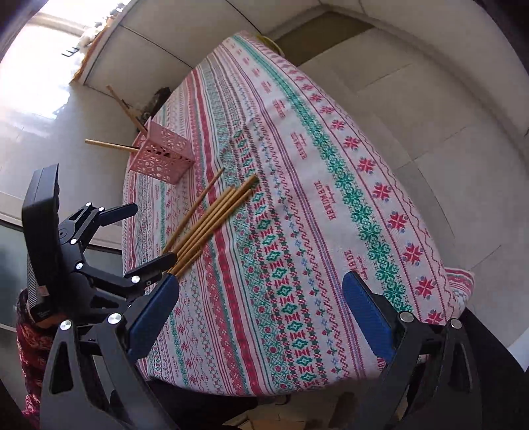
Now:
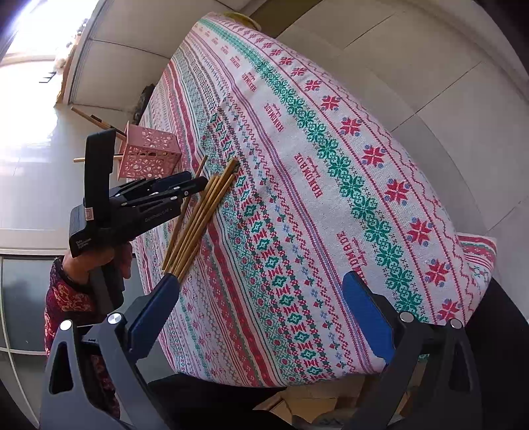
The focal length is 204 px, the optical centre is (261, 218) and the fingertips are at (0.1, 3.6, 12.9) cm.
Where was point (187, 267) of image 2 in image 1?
[182, 271]
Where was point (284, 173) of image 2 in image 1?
[302, 196]
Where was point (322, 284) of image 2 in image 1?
[326, 294]
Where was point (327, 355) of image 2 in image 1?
[323, 361]
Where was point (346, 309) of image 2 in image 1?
[346, 318]
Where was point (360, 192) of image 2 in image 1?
[368, 219]
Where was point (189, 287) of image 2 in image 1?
[181, 291]
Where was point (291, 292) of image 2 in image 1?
[295, 301]
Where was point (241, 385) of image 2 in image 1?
[224, 393]
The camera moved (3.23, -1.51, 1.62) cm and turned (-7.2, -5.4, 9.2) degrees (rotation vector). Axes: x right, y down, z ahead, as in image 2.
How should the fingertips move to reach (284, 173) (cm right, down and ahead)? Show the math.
Match in image 1: (302, 196)
Lens distortion: small
Corrected for the turn = (302, 196) rotated by (7.2, 5.4, -9.2) degrees = (317, 161)
Shift in x = 317 − 284 = 33 px
Pixels from centre = 317 − 261 = 56 px
Depth = (focal length × move right − pixels from centre × move ahead) ÷ shift = (204 × 3.23 − 56 × 1.62) ÷ 33 = (658.92 − 90.72) ÷ 33 = 568.2 ÷ 33 = 17.2 cm
Right of the camera = (x − centre x) × depth ÷ focal length = (284 − 261) × 17.2 ÷ 204 = 1.9 cm
Down from the camera = (y − centre y) × depth ÷ focal length = (173 − 218) × 17.2 ÷ 204 = -3.8 cm
Offset = (right, down, depth) − fingertips = (1.9, -3.8, 17.2) − (0.1, 3.6, 12.9) = (1.8, -7.4, 4.3) cm
Is that point where the fingertips would close? no
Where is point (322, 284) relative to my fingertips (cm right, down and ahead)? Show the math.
Match in image 1: (326, 294)
Lens distortion: too large to triangulate
Depth ≈ 14.1 cm
Right of the camera ≈ 4.5 cm
Down from the camera ≈ 4.9 cm
Offset = (right, down, depth) − fingertips = (4.5, 4.9, 14.1) − (0.1, 3.6, 12.9) = (4.4, 1.3, 1.2) cm
Is that point where the fingertips would close? maybe
